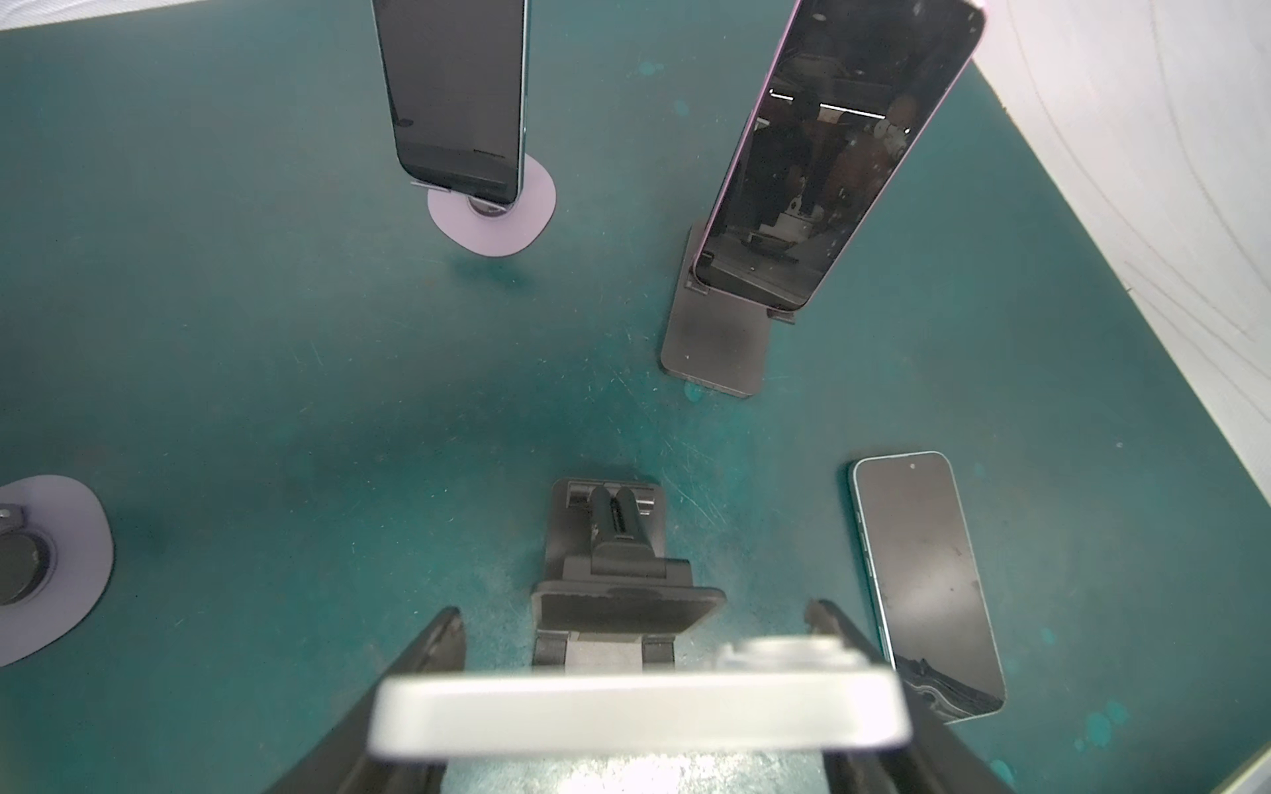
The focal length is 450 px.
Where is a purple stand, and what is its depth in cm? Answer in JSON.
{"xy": [492, 235], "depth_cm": 30.9}
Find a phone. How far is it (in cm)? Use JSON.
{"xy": [920, 560], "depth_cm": 28.3}
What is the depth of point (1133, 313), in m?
0.364
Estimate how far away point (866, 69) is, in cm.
18.4
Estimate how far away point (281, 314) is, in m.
0.279
